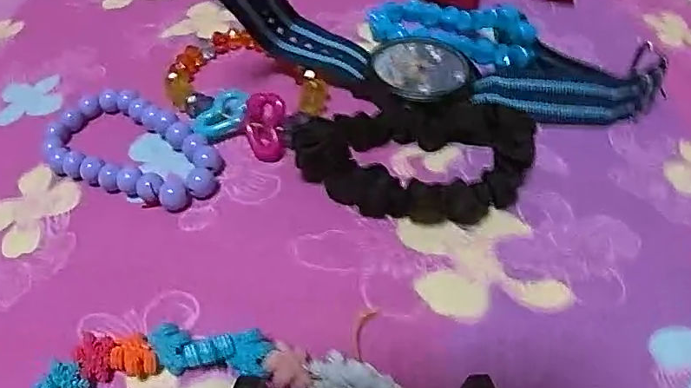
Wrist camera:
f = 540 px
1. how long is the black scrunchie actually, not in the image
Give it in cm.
about 7.2 cm
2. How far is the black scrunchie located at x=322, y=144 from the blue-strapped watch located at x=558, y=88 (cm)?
about 9.0 cm
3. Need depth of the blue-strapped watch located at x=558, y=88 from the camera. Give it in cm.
about 17.9 cm
